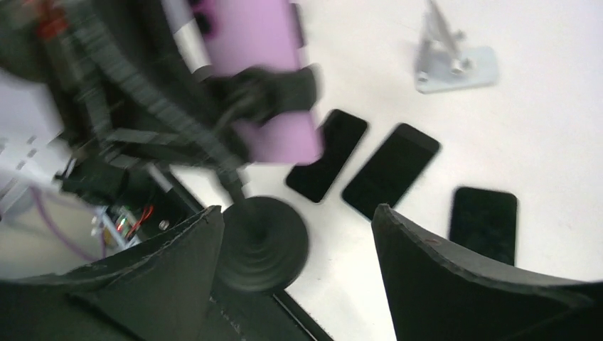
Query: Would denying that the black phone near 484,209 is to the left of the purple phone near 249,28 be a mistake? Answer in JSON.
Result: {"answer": "no"}
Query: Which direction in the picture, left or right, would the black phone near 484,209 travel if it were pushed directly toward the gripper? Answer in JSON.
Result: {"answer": "left"}
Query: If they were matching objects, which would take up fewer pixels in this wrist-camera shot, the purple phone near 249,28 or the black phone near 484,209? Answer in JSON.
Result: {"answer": "the black phone"}
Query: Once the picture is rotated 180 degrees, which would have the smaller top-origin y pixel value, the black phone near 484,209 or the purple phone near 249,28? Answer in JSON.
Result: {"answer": "the black phone"}
